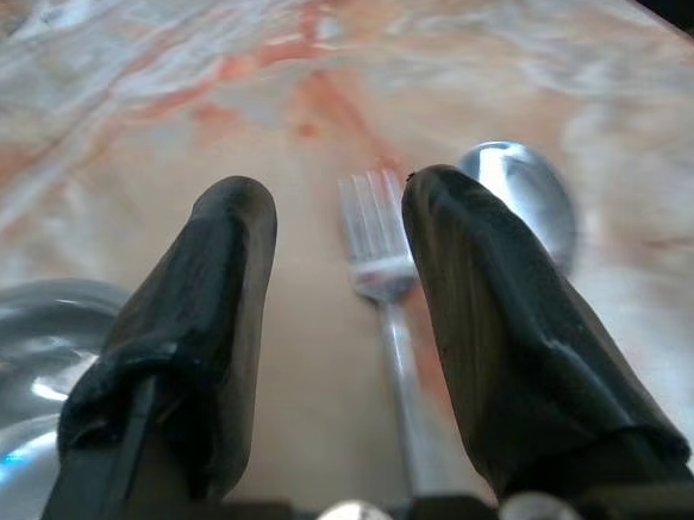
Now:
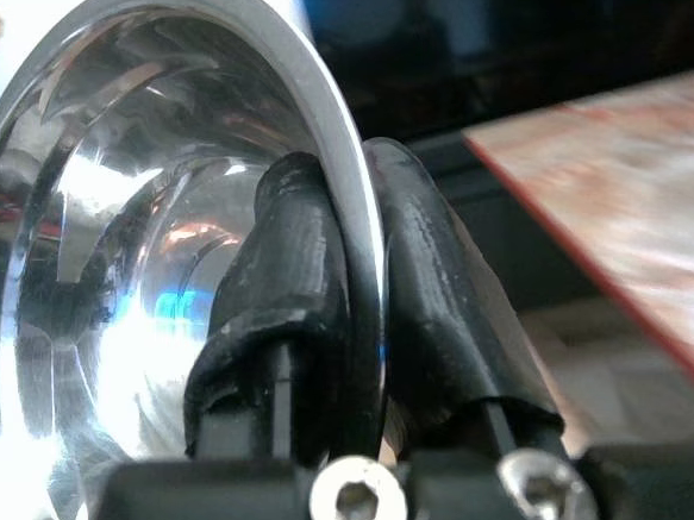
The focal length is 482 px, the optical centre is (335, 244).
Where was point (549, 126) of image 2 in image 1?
out of view
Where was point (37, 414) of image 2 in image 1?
out of view
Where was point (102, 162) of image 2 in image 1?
out of view
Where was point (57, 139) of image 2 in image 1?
out of view
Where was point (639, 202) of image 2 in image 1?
out of view
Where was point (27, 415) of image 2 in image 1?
out of view
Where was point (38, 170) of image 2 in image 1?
out of view
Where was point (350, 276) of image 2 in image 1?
moved
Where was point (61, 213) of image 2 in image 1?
out of view
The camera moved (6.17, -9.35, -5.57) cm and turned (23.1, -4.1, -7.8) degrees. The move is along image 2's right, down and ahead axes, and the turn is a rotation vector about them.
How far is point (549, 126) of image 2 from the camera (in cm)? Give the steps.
In image 1: out of view, so can't triangulate
Depth ≈ 78.7 cm
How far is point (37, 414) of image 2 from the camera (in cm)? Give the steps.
In image 1: out of view, so can't triangulate
Depth ≈ 14.4 cm
